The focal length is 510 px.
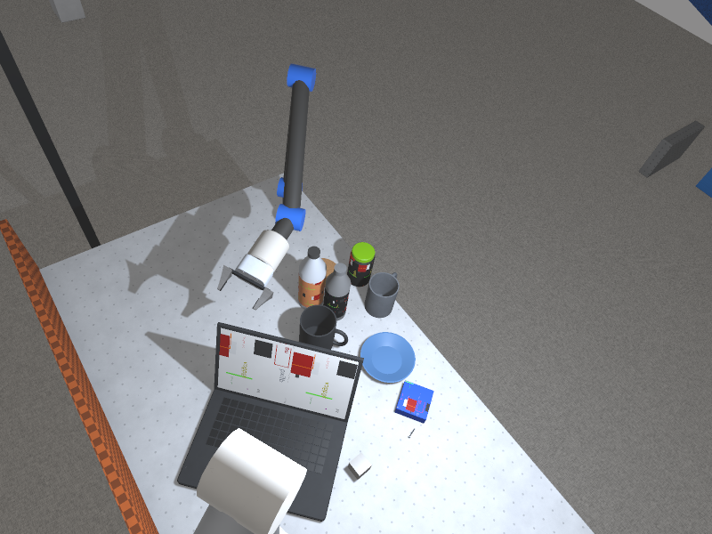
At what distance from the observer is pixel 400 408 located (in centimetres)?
120.6

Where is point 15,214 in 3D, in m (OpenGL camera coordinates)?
(-1.616, 0.247, -2.422)

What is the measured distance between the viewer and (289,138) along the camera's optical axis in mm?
1233

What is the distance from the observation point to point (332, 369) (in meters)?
1.11

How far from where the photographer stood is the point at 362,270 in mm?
1360

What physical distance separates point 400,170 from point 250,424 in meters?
2.02

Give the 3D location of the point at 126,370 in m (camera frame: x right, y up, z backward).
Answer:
(-0.546, -0.247, -1.216)

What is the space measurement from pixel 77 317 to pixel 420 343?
875 mm

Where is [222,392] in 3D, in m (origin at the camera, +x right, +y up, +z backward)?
(-0.312, -0.296, -1.197)

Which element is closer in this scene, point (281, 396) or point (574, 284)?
point (281, 396)

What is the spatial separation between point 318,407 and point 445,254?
5.070ft

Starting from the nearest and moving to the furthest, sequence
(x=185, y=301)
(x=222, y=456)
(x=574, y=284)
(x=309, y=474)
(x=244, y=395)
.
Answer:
(x=222, y=456) < (x=309, y=474) < (x=244, y=395) < (x=185, y=301) < (x=574, y=284)

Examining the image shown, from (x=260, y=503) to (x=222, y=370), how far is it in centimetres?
63.6

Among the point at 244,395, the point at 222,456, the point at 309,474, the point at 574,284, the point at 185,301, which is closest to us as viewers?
the point at 222,456

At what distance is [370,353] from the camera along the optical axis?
130.5 cm

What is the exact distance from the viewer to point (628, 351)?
235.1cm

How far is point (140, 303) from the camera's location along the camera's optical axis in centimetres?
132.6

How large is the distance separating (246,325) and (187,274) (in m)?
0.23

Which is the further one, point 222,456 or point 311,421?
point 311,421

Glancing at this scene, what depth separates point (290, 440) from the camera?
1.15m

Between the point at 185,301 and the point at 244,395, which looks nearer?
the point at 244,395

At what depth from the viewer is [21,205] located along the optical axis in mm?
2460

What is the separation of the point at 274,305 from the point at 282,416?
310mm
